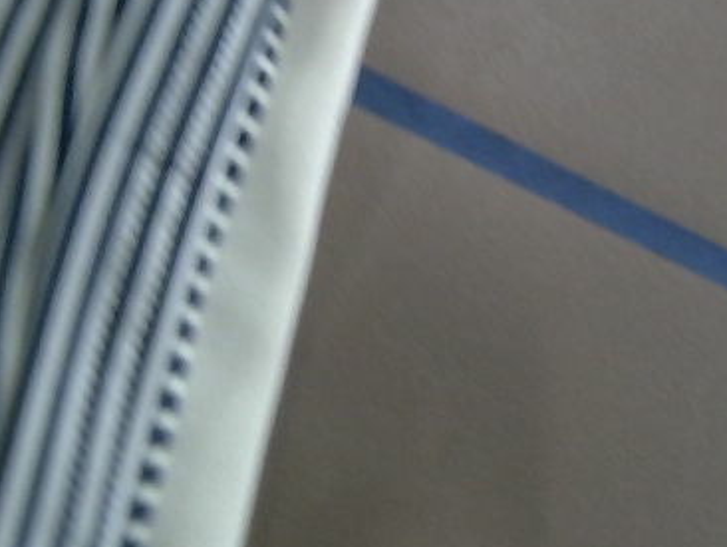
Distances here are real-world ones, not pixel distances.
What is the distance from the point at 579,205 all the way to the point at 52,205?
0.123 meters

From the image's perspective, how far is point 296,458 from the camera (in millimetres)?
202

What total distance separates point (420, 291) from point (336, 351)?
24mm

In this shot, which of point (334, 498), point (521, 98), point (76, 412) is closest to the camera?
point (76, 412)

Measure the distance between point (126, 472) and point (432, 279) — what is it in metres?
0.079

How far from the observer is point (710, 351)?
0.776 ft

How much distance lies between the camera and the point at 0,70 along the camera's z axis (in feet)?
0.601

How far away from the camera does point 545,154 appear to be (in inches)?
8.91

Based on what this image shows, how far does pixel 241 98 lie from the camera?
0.649 ft

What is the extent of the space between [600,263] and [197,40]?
0.112 meters

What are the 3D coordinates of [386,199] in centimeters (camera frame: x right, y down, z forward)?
(0.5, -1.7, 21.3)

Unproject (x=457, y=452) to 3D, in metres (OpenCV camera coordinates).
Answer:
(0.022, 0.042, 0.215)

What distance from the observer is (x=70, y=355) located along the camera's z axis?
180 millimetres

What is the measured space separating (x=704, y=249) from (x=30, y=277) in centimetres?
16.4

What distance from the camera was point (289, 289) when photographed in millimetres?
203

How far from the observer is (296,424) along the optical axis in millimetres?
203

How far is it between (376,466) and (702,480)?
0.088 m

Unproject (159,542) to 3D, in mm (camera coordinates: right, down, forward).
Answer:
(-40, 53, 188)

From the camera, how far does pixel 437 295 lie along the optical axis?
0.216 meters

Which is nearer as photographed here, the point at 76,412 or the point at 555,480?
the point at 76,412

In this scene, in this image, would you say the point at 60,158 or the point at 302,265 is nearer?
the point at 60,158

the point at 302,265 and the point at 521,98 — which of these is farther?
the point at 521,98

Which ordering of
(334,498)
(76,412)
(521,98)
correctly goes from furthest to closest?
(521,98) > (334,498) > (76,412)
